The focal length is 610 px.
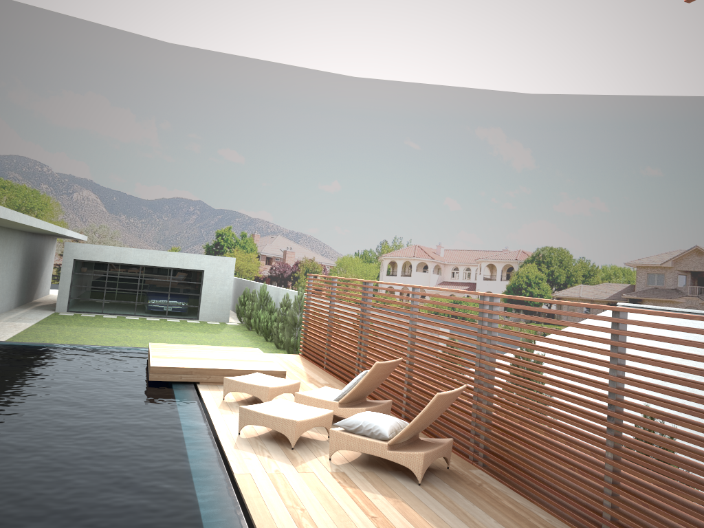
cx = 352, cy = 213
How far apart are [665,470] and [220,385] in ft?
21.3

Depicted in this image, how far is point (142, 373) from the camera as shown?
9423 mm

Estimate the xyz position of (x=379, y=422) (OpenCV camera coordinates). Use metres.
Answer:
(0.27, 2.01, 5.82)

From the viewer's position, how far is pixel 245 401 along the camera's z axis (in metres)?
8.08

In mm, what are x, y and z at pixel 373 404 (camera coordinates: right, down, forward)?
(265, 2346, 7439)

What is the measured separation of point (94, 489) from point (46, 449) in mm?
1155

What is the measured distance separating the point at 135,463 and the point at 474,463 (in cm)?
326

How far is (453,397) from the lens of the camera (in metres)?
5.77

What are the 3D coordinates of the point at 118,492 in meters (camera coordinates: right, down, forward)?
(-1.79, 2.14, 4.65)

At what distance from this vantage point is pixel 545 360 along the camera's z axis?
527cm

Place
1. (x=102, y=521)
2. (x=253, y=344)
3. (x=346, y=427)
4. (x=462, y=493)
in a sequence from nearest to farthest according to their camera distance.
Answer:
1. (x=102, y=521)
2. (x=462, y=493)
3. (x=346, y=427)
4. (x=253, y=344)

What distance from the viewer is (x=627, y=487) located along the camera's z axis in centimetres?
440

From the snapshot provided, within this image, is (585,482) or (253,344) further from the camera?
(253,344)

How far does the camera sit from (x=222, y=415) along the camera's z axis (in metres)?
7.24

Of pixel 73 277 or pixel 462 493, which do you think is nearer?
pixel 462 493

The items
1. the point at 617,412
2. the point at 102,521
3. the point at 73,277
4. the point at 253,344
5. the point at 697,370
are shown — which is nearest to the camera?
the point at 697,370

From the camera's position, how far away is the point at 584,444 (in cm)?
484

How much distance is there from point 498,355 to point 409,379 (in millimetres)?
2081

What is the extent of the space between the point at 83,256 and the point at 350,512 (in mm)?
22499

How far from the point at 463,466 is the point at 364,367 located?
360 cm

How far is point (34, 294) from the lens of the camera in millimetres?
27837

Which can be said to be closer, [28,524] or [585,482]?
[28,524]

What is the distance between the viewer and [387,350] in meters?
8.56
